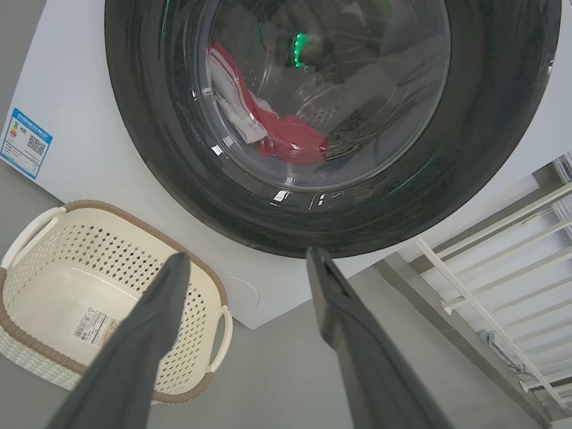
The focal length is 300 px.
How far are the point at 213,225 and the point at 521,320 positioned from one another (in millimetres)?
1850

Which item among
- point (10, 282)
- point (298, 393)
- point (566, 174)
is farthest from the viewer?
point (566, 174)

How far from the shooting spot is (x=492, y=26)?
0.291 meters

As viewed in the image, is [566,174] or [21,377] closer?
[21,377]

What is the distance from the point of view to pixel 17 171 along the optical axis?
46.3cm

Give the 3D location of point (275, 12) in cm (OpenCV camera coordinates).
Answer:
(-1.3, -26.3, 38.0)

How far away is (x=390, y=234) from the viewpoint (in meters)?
0.413

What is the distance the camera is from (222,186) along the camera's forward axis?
39.6 cm

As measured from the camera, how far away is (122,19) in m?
0.289

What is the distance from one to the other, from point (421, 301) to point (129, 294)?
1.404 m

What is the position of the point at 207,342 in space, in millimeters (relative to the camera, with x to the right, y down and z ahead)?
(-115, 188, 433)

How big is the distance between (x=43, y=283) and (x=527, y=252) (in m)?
1.721

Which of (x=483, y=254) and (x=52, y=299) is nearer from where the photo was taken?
(x=52, y=299)

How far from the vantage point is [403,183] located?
39.0 centimetres

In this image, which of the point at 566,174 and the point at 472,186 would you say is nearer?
the point at 472,186

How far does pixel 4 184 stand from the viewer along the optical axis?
17.26 inches

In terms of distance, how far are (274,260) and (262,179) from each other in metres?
0.160

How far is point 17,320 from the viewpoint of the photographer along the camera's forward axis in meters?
0.361

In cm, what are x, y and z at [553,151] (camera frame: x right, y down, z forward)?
(32.9, -7.7, 38.6)

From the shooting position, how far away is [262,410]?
573 millimetres

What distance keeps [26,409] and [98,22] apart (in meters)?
0.466

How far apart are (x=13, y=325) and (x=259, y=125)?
0.385m

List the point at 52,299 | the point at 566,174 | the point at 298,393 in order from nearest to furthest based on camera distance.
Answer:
the point at 52,299
the point at 298,393
the point at 566,174
